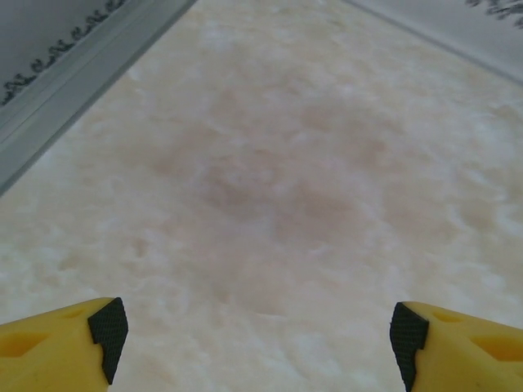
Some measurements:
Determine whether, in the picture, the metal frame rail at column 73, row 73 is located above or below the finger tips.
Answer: above
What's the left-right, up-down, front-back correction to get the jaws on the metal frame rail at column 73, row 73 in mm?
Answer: left: 176 millimeters; up: 47 millimeters; forward: 252 millimeters
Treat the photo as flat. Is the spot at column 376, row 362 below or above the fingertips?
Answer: below
